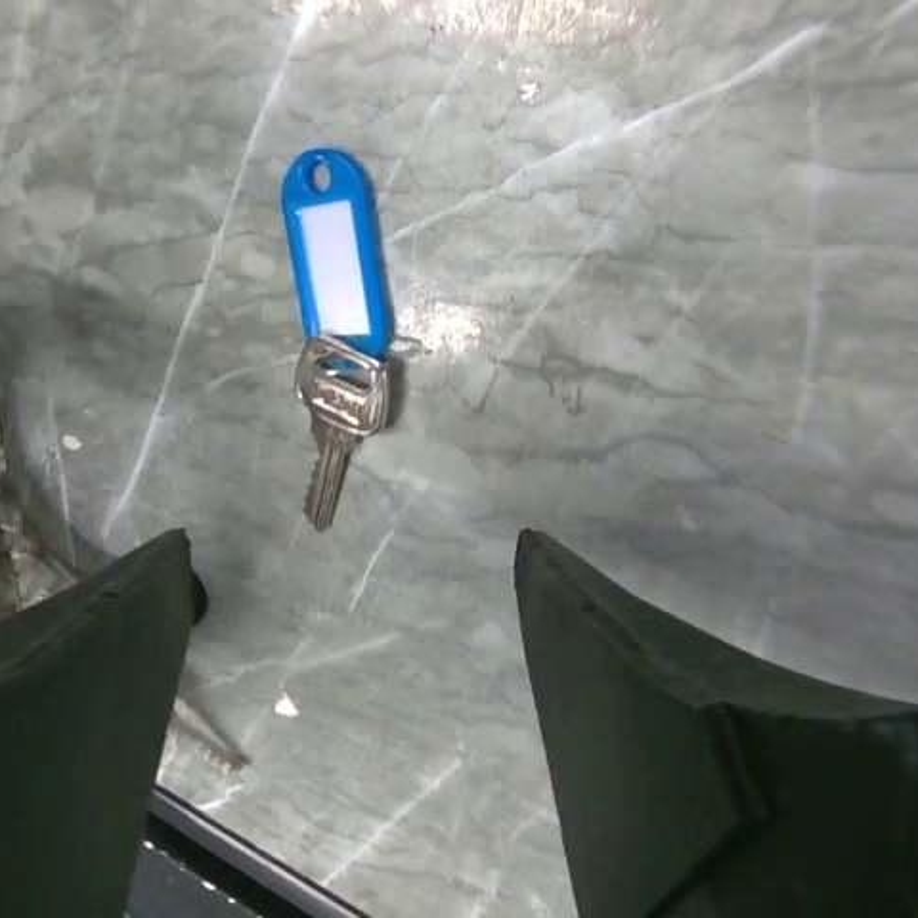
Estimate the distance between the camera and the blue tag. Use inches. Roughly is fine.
6

